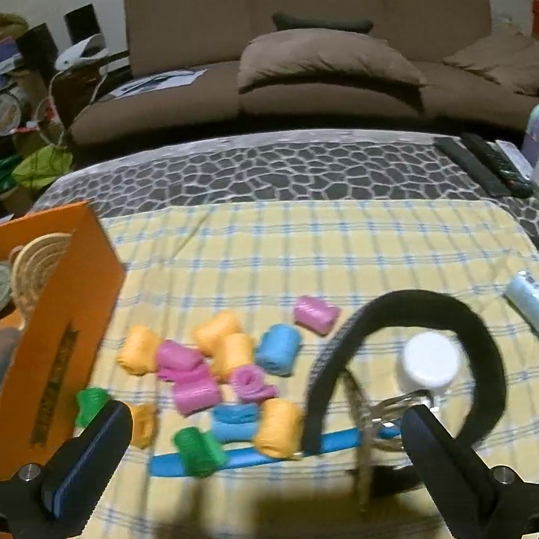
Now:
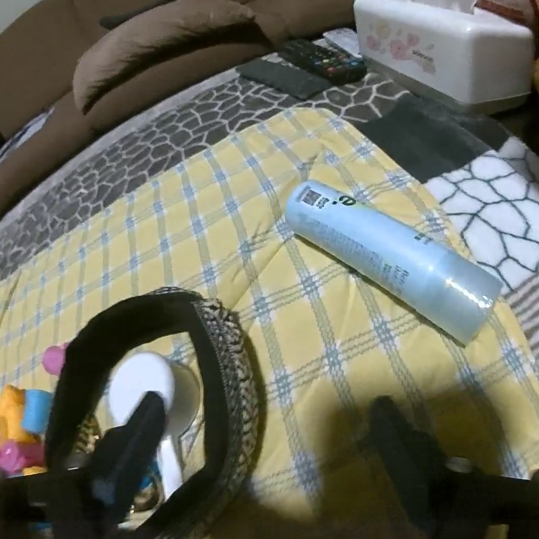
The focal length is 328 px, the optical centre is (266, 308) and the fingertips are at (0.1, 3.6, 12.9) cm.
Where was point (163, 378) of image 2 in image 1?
[454, 356]
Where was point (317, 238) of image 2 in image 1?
[525, 304]
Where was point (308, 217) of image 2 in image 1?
[527, 290]
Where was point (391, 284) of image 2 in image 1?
out of view
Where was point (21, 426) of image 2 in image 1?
[256, 354]
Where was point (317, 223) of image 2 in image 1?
[531, 296]
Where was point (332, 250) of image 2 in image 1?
[529, 315]
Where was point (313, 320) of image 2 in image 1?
[514, 351]
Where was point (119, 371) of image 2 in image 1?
[413, 341]
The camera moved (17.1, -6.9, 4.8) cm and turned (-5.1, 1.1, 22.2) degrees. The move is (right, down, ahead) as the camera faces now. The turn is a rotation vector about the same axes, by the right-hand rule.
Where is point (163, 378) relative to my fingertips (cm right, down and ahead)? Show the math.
Match in image 1: (454, 356)
Lens distortion: too large to triangulate
Depth by eye ≈ 14.8 cm
Right of the camera ≈ -4.9 cm
Down from the camera ≈ 3.3 cm
Offset = (right, down, depth) − fingertips = (-4.9, 3.3, 14.8) − (0.1, 3.6, 12.9) = (-5.0, -0.3, 1.9) cm
Between the fingers? no
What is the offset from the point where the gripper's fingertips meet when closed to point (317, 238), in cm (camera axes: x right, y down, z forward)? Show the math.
Match in image 1: (525, 304)
Lens distortion: too large to triangulate
Depth by eye ≈ 17.1 cm
Right of the camera ≈ 2.7 cm
Down from the camera ≈ -3.8 cm
Offset = (right, down, depth) − fingertips = (2.7, -3.8, 17.1) − (0.1, 3.6, 12.9) = (2.6, -7.4, 4.2) cm
Between the fingers? no
